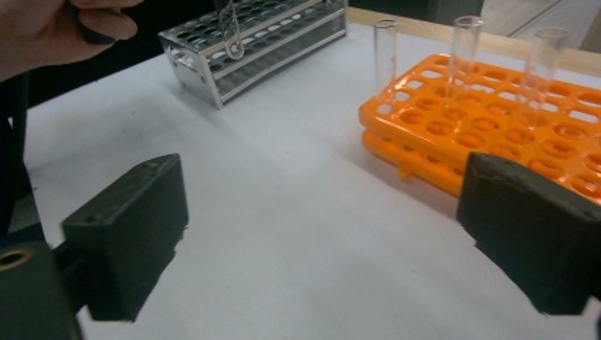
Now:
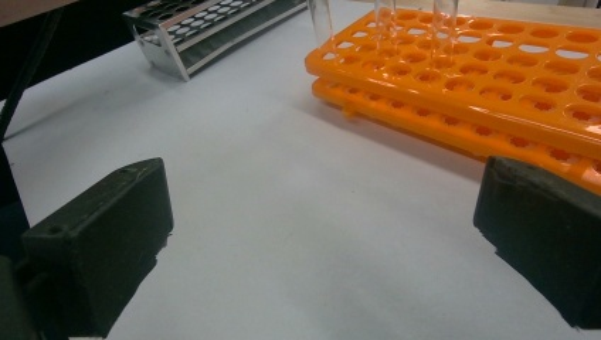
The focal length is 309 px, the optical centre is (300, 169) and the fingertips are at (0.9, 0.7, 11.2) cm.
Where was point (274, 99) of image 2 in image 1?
[316, 143]
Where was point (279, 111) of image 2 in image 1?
[323, 157]
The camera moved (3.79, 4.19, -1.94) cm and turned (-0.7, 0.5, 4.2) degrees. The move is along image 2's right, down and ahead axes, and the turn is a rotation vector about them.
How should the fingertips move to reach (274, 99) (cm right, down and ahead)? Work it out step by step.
Match in image 1: (316, 143)
Lens distortion: small
Corrected for the turn = (316, 143) rotated by (0.7, -0.5, -4.2) degrees = (311, 138)
Parallax in y = 138 - 99 = 39 px
Pixels from centre = 138 - 169 = -31 px
Depth = (focal length * move down - pixels from centre * move ahead) / parallax = (309 * 4.19 - (-31) * (-1.94)) / 39 = (1294.71 - 60.14) / 39 = 1234.57 / 39 = 31.7 cm
Right of the camera = (x - centre x) * depth / focal length = (274 - 300) * 31.7 / 309 = -2.7 cm
Down from the camera = (y - centre y) * depth / focal length = (99 - 169) * 31.7 / 309 = -7.2 cm
From the fingertips = (right, down, depth) - fingertips = (-2.7, -7.2, 31.7) - (0.9, 0.7, 11.2) = (-3.6, -7.9, 20.5) cm
Would closing now pinch that exact spot? no
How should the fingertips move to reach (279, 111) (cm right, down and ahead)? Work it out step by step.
Match in image 1: (323, 157)
Lens distortion: small
Corrected for the turn = (323, 157) rotated by (0.7, -0.5, -4.2) degrees = (319, 152)
Parallax in y = 152 - 111 = 41 px
Pixels from centre = 152 - 169 = -17 px
Depth = (focal length * move down - pixels from centre * move ahead) / parallax = (309 * 4.19 - (-17) * (-1.94)) / 41 = (1294.71 - 32.98) / 41 = 1261.73 / 41 = 30.8 cm
Right of the camera = (x - centre x) * depth / focal length = (279 - 300) * 30.8 / 309 = -2.1 cm
Down from the camera = (y - centre y) * depth / focal length = (111 - 169) * 30.8 / 309 = -5.8 cm
From the fingertips = (right, down, depth) - fingertips = (-2.1, -5.8, 30.8) - (0.9, 0.7, 11.2) = (-3.0, -6.5, 19.6) cm
Would closing now pinch that exact spot? no
